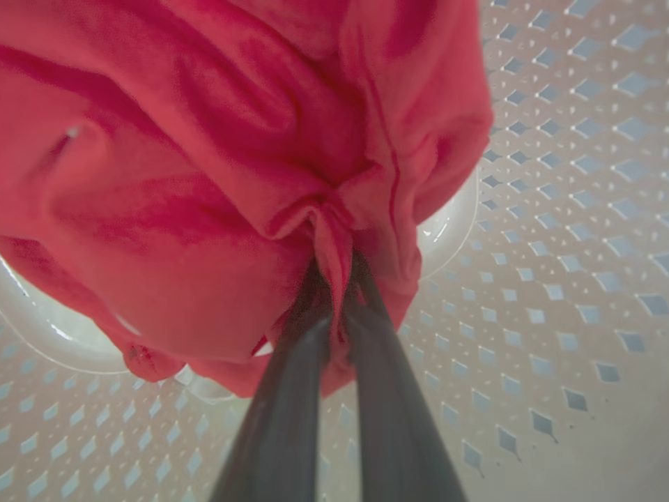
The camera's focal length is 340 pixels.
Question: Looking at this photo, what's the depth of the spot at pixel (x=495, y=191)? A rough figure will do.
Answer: Roughly 18 cm from the viewpoint.

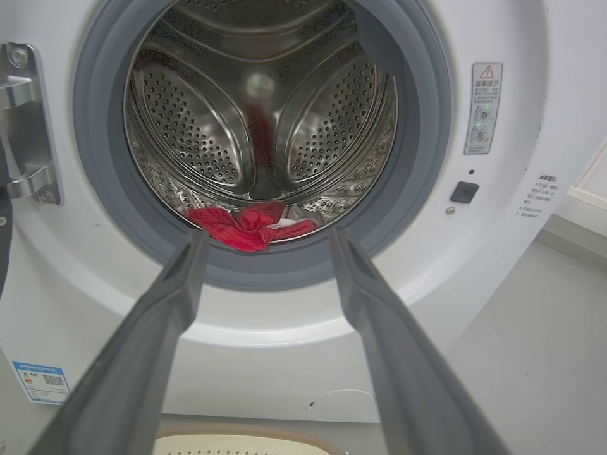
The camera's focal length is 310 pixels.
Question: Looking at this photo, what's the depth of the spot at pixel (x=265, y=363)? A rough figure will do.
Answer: Roughly 44 cm from the viewpoint.

